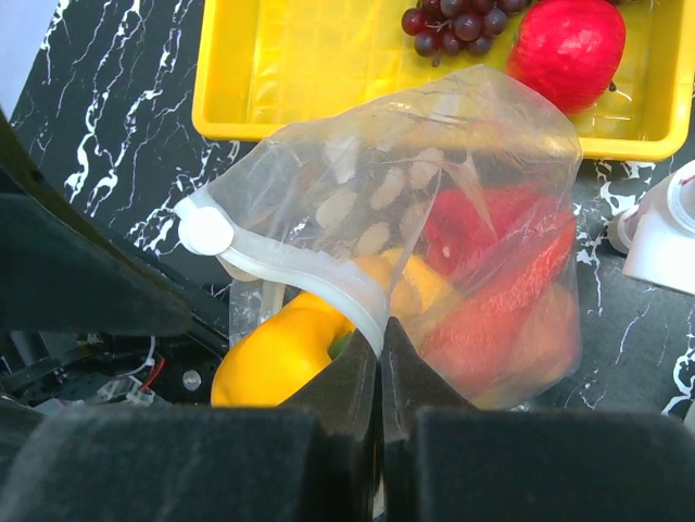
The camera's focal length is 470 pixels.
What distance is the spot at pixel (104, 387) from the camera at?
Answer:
About 42.6 cm.
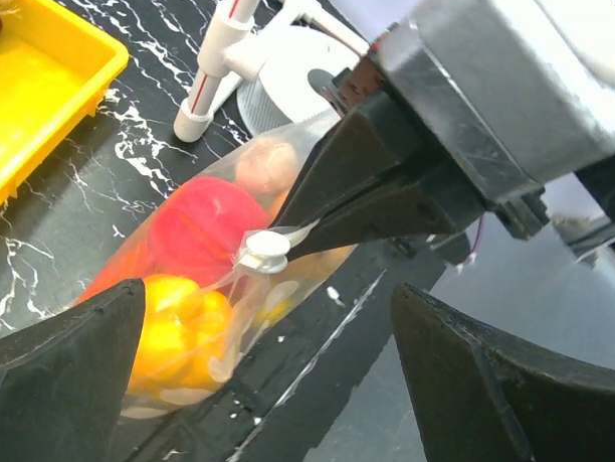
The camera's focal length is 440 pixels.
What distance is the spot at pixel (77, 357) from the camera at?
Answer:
About 9.4 cm.
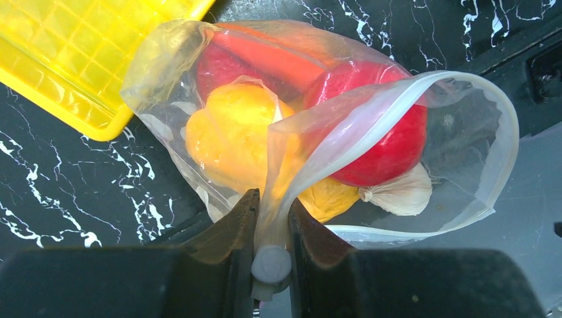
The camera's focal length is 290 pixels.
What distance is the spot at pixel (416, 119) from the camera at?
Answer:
About 15.7 cm.
